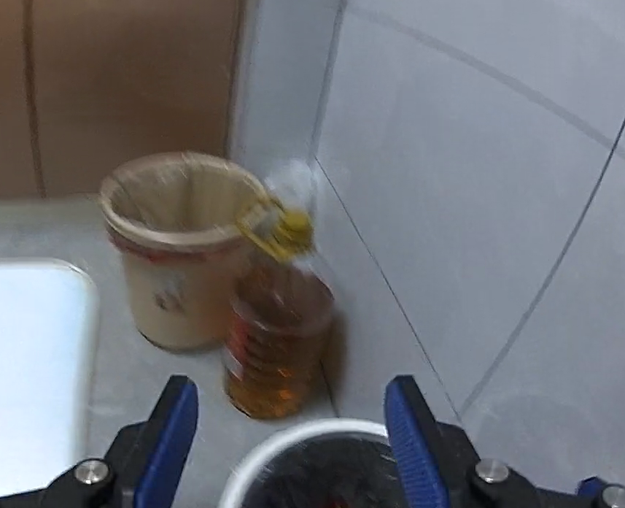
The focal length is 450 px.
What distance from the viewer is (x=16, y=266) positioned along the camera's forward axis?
9.96 inches

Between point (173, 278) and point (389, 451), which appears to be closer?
point (389, 451)

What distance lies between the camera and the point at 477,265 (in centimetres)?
40.1

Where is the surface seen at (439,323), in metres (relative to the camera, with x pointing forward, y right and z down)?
(0.464, 0.136, 0.074)

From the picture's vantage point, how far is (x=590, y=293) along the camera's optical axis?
273 millimetres

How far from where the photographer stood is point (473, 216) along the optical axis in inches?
16.01

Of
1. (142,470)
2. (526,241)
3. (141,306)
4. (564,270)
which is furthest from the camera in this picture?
(141,306)

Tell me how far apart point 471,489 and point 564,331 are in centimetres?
27.4

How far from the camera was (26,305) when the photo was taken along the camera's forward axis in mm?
230

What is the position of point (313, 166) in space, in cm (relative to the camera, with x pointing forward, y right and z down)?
(86.5, 0.3, -17.1)

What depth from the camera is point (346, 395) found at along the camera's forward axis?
28.10 inches

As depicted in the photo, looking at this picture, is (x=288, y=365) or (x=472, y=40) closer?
(x=472, y=40)

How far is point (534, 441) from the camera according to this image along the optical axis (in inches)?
12.41

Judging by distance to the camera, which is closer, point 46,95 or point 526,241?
point 526,241

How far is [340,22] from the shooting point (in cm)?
70.9

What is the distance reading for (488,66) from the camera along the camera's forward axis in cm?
37.0

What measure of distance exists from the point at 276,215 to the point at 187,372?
353mm

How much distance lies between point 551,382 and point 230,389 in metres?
0.532

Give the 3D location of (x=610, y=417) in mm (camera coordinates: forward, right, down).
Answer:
(245, 208, 111)

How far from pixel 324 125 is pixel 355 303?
0.338 metres

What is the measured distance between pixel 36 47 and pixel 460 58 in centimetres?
82.3

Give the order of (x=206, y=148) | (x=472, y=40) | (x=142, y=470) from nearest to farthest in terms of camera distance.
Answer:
1. (x=142, y=470)
2. (x=472, y=40)
3. (x=206, y=148)

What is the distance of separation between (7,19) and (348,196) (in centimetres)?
78.6
